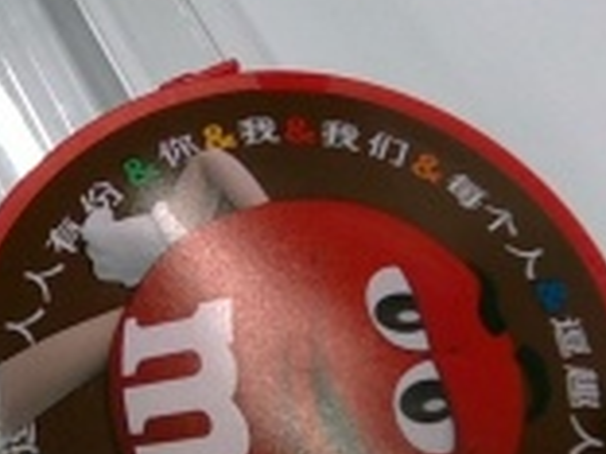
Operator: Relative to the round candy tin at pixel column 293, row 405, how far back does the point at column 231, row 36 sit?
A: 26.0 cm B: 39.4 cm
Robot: A
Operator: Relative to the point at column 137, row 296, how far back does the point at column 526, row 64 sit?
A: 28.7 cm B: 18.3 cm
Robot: A
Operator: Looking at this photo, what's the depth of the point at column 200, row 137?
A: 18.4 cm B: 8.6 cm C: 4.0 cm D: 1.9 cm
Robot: B
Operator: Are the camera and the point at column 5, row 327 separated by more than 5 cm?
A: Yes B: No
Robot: A
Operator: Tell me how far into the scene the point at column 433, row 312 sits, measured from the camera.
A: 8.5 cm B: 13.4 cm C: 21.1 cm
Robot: A
